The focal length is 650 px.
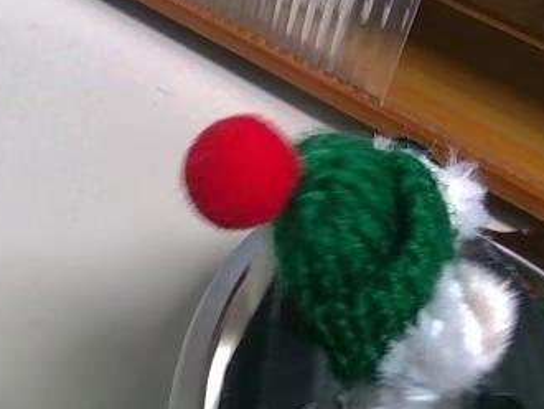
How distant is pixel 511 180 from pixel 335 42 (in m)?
0.09

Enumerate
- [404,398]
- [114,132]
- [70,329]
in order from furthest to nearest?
[114,132], [70,329], [404,398]

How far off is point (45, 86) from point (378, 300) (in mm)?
200

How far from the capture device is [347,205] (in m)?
0.08

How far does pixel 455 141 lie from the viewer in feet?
0.86

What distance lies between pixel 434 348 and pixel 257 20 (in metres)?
0.24

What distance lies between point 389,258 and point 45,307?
11.7 centimetres

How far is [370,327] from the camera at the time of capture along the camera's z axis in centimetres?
7.5

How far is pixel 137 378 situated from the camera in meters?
0.15

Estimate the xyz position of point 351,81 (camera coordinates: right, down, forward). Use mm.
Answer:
(35, -53, 277)

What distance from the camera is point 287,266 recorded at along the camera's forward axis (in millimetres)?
78

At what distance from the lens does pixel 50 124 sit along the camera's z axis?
8.90 inches

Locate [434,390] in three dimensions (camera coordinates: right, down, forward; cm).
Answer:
(1.9, 2.2, 7.5)

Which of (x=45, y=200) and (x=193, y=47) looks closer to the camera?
(x=45, y=200)

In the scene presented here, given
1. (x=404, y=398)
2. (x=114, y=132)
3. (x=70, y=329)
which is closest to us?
(x=404, y=398)

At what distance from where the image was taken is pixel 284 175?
0.07 meters

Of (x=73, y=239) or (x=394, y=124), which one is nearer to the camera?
(x=73, y=239)

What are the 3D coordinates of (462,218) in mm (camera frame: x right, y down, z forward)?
(27, 2, 88)

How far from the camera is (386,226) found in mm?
77

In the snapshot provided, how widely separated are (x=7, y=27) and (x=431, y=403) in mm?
248

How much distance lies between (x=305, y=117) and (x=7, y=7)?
0.13m

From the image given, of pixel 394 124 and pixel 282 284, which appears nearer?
pixel 282 284

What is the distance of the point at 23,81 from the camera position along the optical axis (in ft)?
0.79
